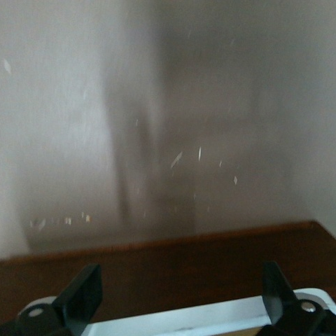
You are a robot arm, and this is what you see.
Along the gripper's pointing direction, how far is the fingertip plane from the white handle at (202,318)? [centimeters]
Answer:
2.0
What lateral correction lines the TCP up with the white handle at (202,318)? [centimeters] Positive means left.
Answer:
-1.4
